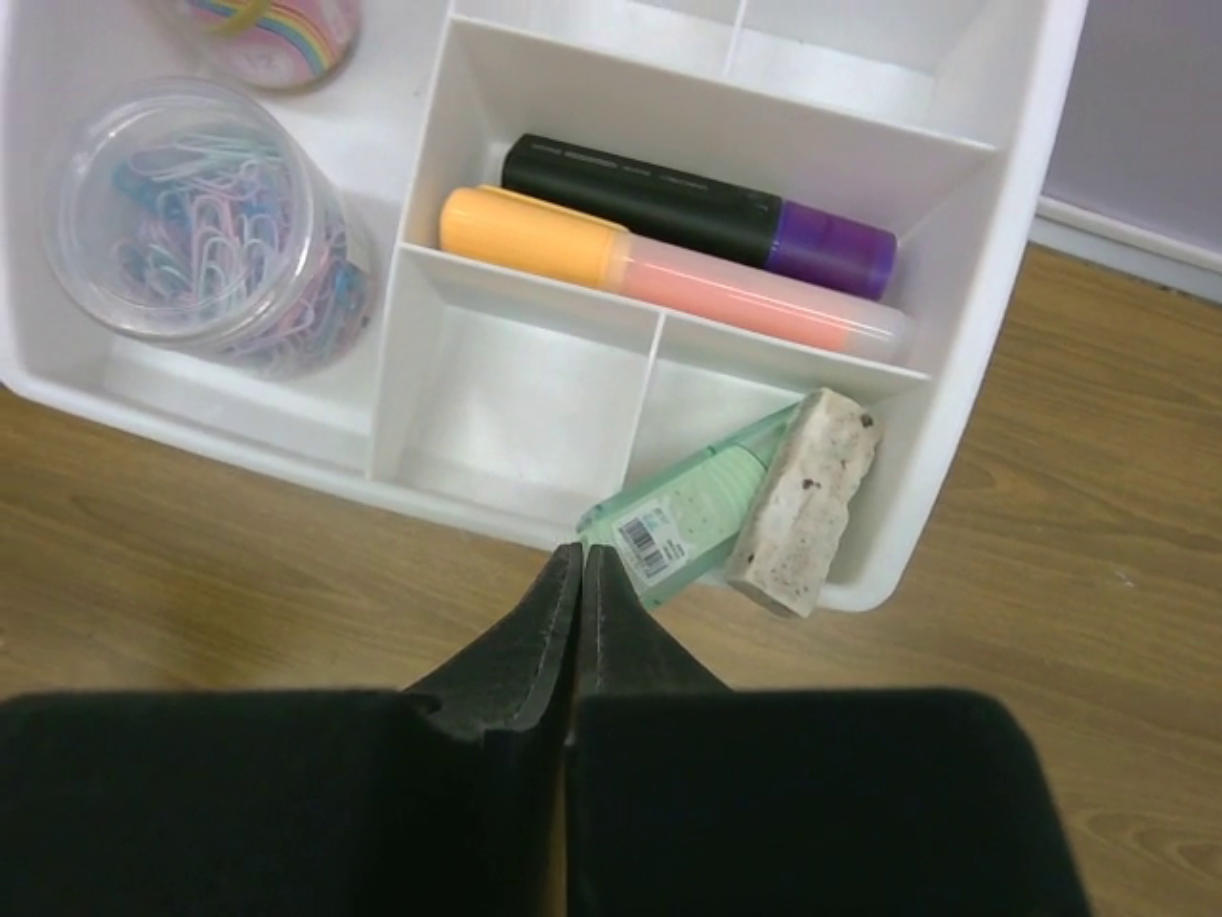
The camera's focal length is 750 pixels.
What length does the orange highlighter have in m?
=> 0.113 m.
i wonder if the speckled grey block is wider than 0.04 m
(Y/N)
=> N.
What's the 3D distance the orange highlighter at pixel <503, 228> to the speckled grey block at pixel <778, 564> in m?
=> 0.099 m.
